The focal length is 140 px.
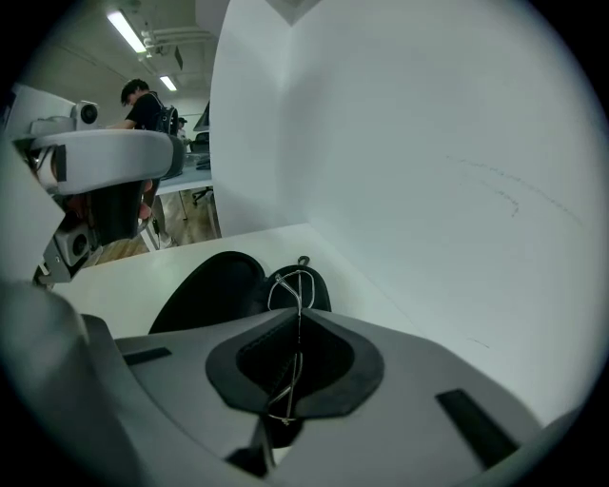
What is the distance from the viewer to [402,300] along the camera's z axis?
0.18 meters

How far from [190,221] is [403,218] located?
7.209 feet

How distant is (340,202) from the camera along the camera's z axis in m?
0.24

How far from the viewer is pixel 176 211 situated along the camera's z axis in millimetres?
1702

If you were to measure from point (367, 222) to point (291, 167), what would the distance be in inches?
9.77

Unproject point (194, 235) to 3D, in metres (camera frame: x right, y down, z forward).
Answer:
(-1.287, -0.057, 1.454)

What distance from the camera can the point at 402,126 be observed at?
12.2 centimetres

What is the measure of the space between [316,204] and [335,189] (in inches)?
2.49

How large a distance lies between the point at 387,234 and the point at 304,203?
0.684 feet

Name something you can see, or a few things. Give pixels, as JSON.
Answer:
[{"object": "thin wire-framed glasses", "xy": [296, 285]}, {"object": "open case", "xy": [211, 287]}]

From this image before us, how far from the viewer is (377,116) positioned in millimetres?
140

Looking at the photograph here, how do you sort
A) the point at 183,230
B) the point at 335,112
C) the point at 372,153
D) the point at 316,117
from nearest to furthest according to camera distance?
the point at 372,153 < the point at 335,112 < the point at 316,117 < the point at 183,230

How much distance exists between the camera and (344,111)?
174 mm

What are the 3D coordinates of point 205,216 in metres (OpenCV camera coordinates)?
(-1.349, -0.326, 1.722)

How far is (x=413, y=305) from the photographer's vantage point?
6.38 inches

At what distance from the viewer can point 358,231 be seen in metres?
0.22

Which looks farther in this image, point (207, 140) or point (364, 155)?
point (207, 140)

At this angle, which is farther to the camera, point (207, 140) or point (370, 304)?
point (207, 140)
